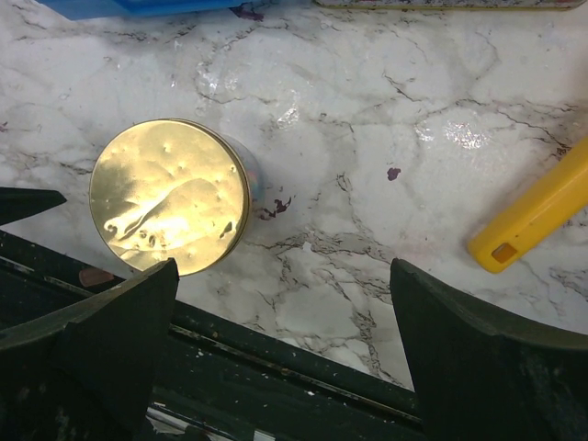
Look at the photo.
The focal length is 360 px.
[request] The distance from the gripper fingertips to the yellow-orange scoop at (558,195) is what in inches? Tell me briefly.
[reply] 6.4 inches away.
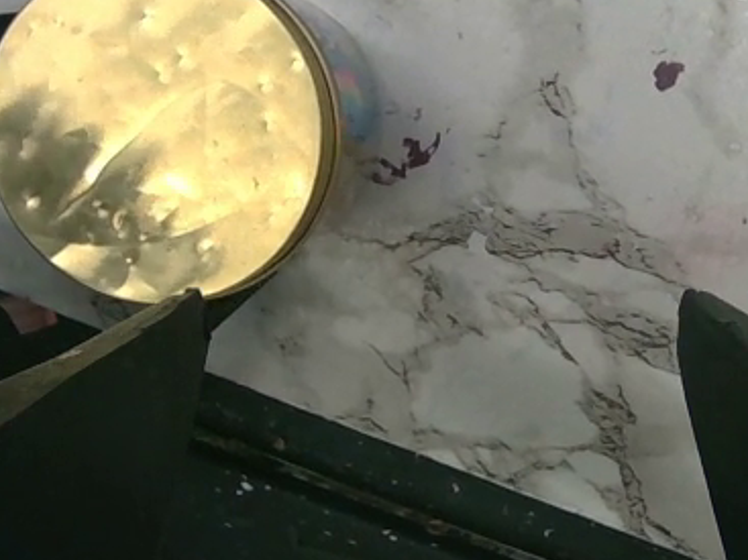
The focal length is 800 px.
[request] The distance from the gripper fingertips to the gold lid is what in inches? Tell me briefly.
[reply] 3.3 inches away.
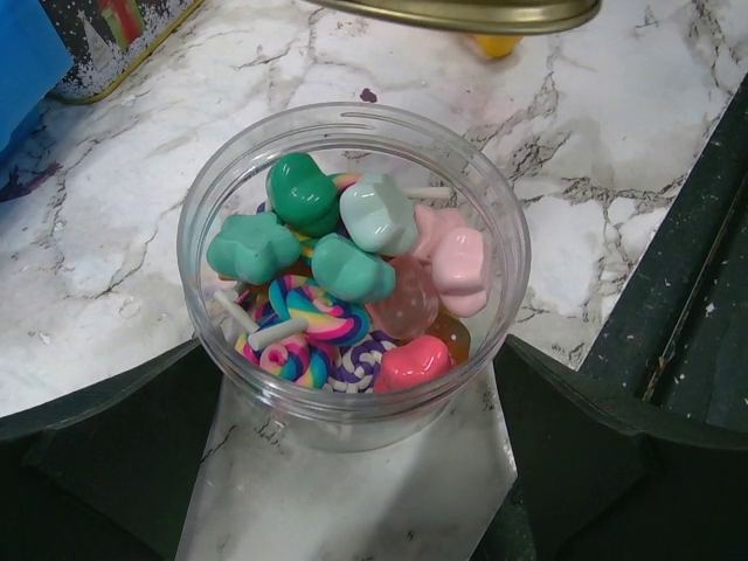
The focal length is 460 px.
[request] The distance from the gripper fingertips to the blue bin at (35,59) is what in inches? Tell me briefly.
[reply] 5.9 inches away.
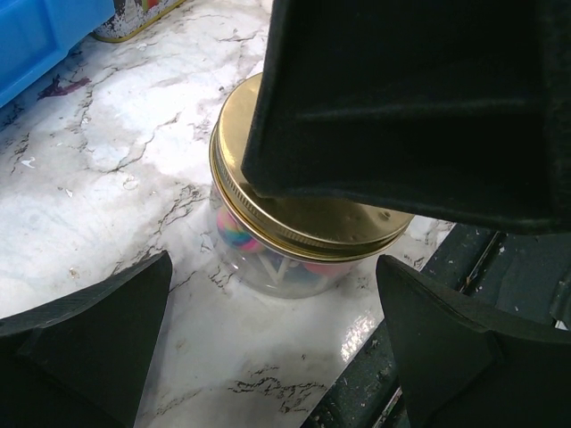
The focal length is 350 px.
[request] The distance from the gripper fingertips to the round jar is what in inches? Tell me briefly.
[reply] 1.4 inches away.
